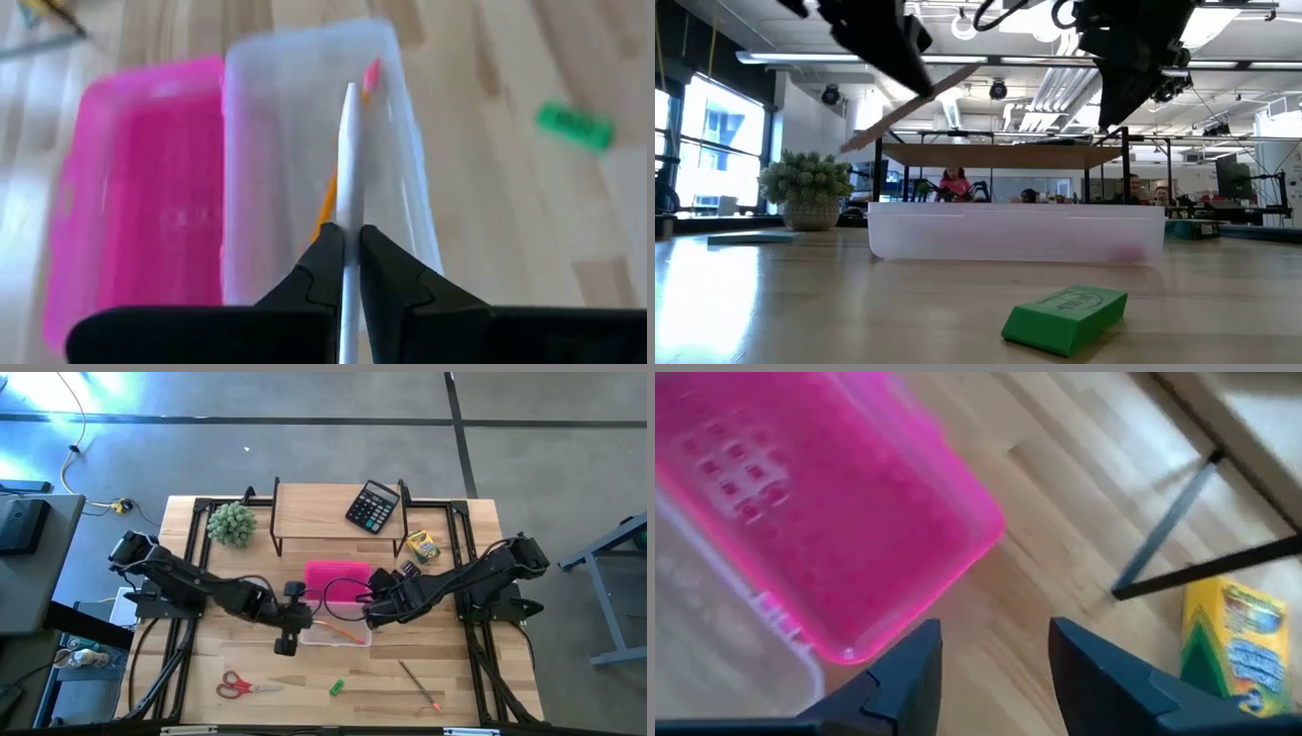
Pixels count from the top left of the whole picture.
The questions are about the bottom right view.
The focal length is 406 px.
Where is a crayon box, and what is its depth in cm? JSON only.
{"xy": [1235, 645], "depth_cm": 28.6}
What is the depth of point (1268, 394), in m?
0.172
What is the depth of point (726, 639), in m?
0.216
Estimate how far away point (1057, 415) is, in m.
0.333
